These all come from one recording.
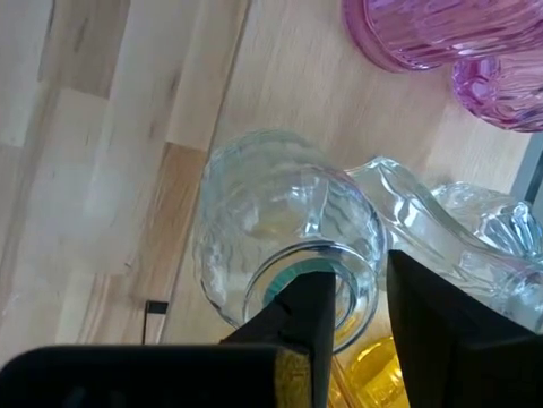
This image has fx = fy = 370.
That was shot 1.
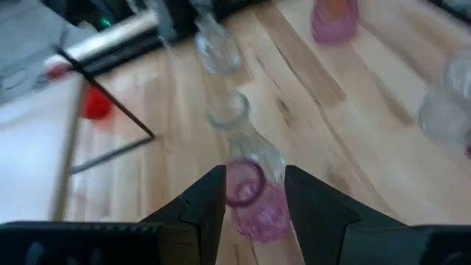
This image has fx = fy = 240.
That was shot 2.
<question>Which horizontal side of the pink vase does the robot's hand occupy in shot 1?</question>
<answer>Left.</answer>
